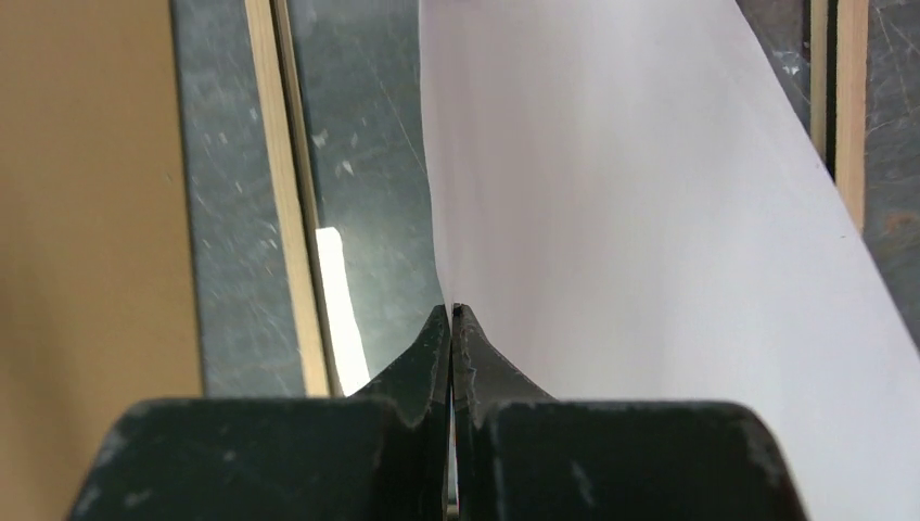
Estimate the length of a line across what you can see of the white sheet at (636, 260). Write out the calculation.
Real span ≈ 24.9 cm
Opposite edges: (437, 260), (870, 260)
Apparent span = 870 - 437 = 433 px
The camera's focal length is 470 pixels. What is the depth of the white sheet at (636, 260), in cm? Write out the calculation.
Depth = focal length × real span / apparent span = 470 × 24.9 / 433 = 27.0 cm
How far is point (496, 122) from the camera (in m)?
0.272
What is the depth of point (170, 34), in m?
0.294
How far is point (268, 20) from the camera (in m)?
0.280
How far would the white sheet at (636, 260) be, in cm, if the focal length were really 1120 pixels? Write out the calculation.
Depth = focal length × real span / apparent span = 1120 × 24.9 / 433 = 64.4 cm
